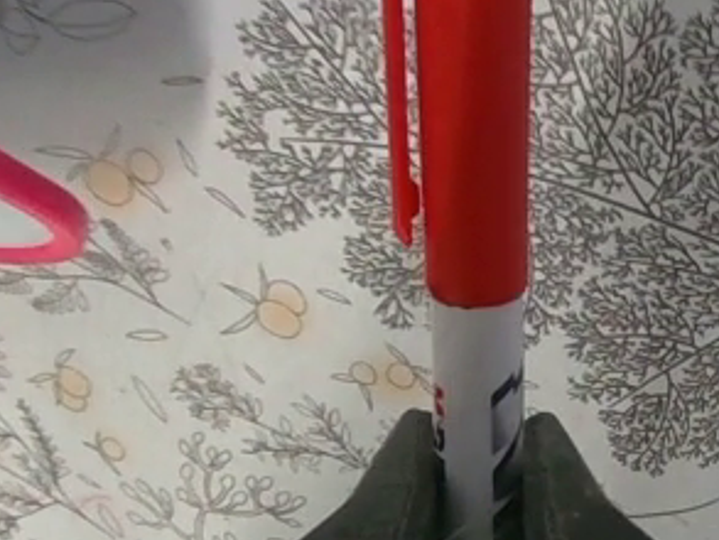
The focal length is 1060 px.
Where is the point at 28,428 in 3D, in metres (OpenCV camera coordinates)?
(-0.086, 0.042, 0.290)

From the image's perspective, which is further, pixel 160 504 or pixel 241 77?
pixel 160 504

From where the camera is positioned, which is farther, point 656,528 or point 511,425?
point 656,528

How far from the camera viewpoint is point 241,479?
0.270 m

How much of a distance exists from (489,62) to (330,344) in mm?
144

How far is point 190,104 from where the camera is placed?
22.5cm

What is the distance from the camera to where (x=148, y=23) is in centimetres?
22.1

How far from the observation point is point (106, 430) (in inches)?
11.01

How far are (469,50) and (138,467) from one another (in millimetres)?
205

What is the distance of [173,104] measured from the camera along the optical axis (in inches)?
8.94

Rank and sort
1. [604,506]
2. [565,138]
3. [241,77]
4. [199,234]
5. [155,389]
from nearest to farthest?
[604,506]
[565,138]
[241,77]
[199,234]
[155,389]

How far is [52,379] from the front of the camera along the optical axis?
27.8 cm

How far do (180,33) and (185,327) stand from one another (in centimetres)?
7.0

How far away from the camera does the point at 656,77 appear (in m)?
0.185

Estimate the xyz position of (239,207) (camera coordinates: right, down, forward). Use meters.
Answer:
(-0.025, -0.013, 0.232)

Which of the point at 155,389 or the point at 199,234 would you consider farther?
the point at 155,389

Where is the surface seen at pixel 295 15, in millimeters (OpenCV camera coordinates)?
(-12, -48, 208)

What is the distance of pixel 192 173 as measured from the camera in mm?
233

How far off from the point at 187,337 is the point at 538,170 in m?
0.097

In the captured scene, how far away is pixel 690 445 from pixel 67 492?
170mm

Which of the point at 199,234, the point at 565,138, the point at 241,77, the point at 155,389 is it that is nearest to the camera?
the point at 565,138

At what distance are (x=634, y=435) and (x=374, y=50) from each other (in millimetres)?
96

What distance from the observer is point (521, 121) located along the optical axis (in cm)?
10.5
